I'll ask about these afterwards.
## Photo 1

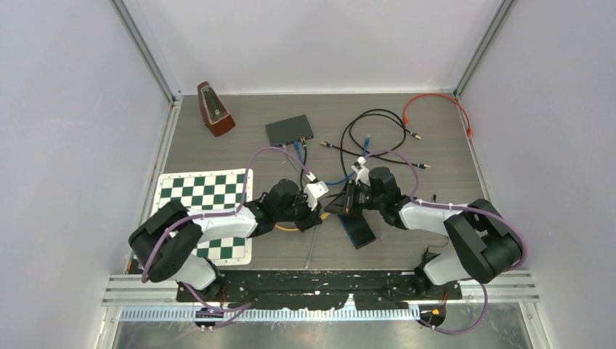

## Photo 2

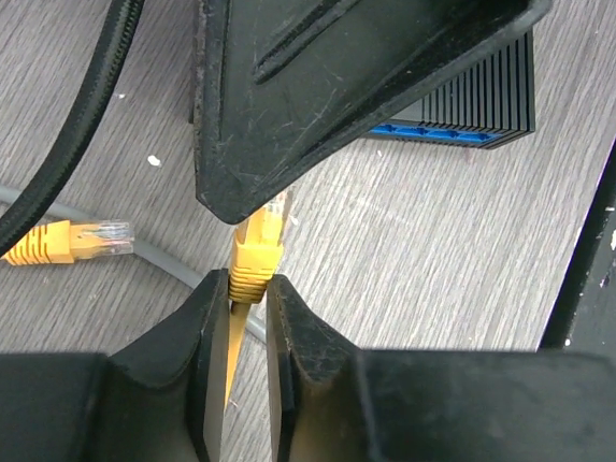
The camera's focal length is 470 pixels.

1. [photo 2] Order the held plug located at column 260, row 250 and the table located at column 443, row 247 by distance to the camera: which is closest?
The held plug
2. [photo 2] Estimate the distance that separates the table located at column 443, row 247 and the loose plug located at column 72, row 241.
154 mm
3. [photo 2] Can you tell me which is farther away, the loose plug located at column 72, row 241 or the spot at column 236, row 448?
The spot at column 236, row 448
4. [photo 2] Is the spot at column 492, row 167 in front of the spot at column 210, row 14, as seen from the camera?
Nope
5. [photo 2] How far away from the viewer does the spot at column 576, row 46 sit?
247 mm
